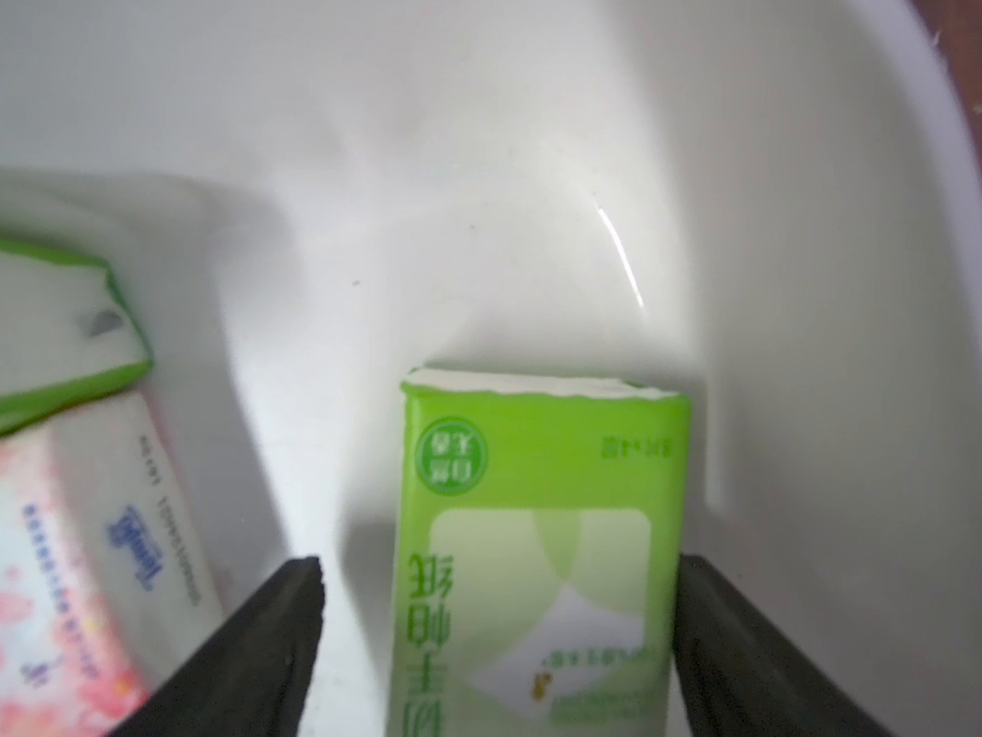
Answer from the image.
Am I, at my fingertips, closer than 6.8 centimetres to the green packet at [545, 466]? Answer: yes
